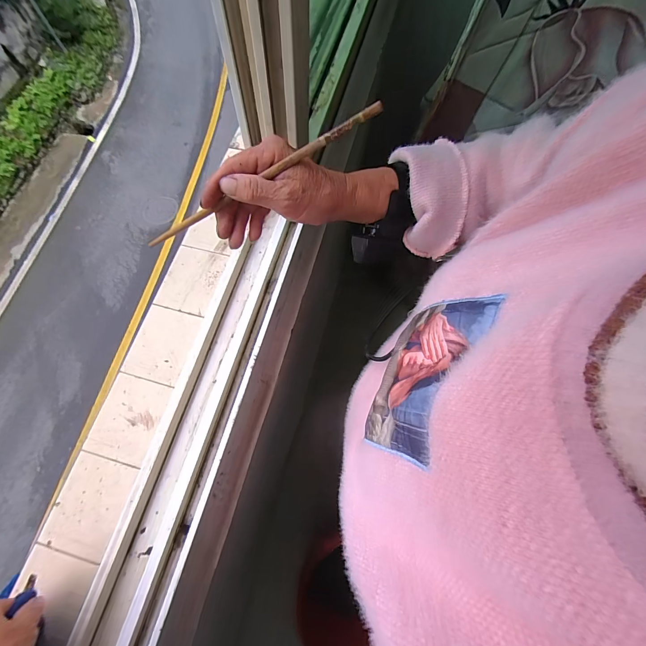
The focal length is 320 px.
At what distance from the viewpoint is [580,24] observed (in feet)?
1.717

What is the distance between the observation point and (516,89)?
2.080ft

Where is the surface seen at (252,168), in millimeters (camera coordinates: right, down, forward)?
(-58, -128, 268)

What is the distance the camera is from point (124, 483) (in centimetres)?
38.0

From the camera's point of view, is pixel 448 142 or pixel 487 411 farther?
pixel 448 142

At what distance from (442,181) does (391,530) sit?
0.276 meters

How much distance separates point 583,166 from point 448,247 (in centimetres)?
13.9

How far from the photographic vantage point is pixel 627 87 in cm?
20.4

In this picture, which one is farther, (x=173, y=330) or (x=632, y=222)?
(x=173, y=330)

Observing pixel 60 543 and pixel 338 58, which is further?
pixel 338 58

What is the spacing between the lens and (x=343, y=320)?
132.6 cm

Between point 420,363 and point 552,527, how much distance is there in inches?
4.32

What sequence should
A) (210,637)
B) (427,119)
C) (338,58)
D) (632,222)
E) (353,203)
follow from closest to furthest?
(632,222), (353,203), (338,58), (427,119), (210,637)

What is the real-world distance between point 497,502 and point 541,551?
0.018 metres

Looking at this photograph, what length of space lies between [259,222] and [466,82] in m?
0.634

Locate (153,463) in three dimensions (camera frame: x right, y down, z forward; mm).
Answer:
(-185, 154, 351)

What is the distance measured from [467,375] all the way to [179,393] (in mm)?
330

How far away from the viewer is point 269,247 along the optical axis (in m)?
0.441

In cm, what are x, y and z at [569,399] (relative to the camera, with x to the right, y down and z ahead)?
(8.8, 2.7, 11.5)

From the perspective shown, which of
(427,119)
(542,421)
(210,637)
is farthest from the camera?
(210,637)

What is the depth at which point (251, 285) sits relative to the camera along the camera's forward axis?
44.1 centimetres

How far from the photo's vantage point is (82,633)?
30.5 cm

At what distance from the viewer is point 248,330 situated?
0.419 m
